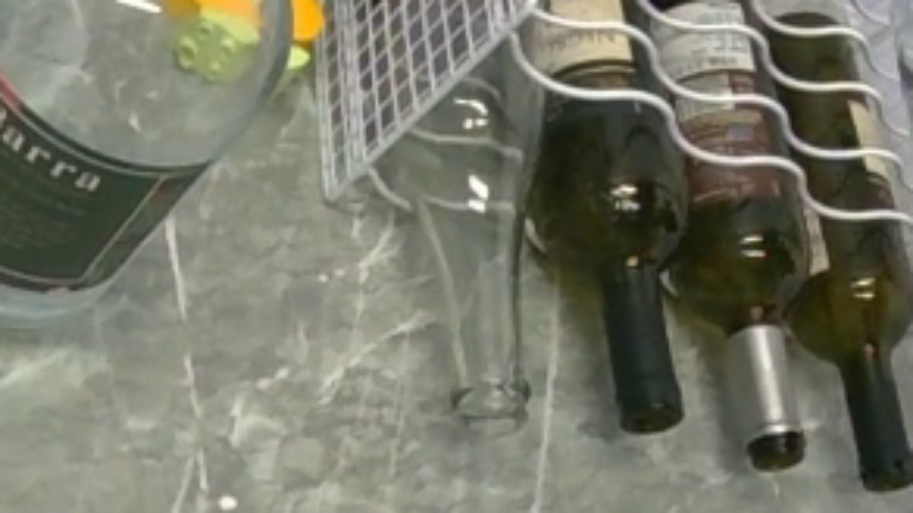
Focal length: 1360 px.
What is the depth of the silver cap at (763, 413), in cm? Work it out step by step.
Real size ≈ 7.3 cm
Edge pixels: (748, 326), (773, 468)
Size in pixels = √((773 − 748)² + (468 − 326)²) = 144 px
Distance from the camera = focal length × real size ÷ size in pixels = 1360 × 7.3 ÷ 144 = 68.9 cm
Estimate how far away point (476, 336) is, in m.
0.569
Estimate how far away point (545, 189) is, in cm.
65.2
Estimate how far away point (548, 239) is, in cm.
65.6
